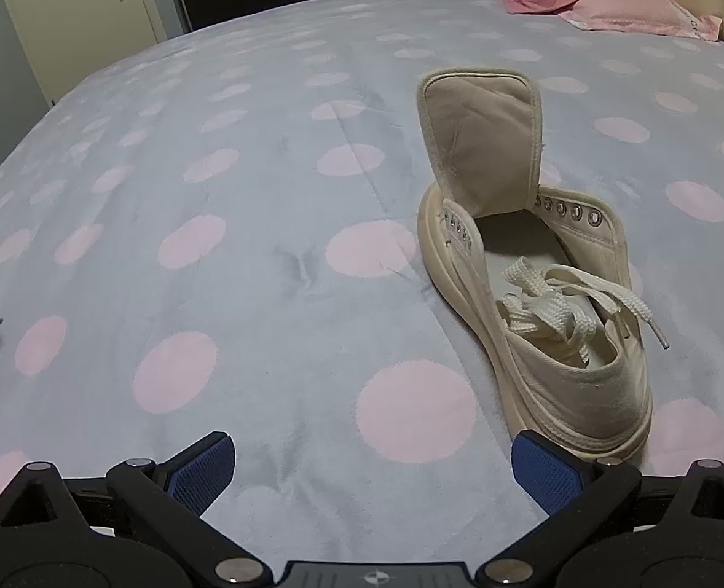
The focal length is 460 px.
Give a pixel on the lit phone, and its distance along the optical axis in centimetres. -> No lit phone visible
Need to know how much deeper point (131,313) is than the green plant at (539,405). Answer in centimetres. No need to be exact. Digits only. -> No green plant in this image
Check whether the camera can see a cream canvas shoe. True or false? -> True
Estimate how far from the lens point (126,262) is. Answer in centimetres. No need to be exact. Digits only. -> 43
